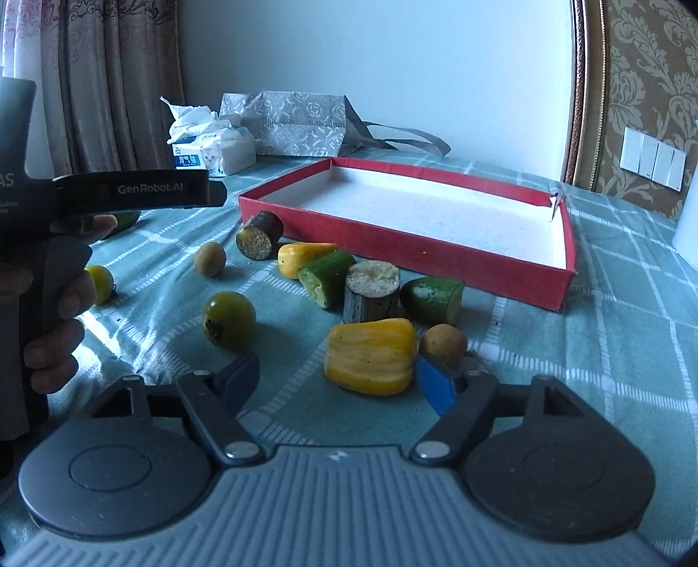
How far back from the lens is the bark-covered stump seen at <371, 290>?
Around 0.191 m.
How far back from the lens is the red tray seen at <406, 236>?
Around 0.235 m.
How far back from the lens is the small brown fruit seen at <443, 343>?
Around 0.165 m.
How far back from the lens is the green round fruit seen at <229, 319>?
Around 0.181 m.
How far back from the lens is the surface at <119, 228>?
Around 0.358 m.
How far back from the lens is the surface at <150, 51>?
Around 0.773 m.
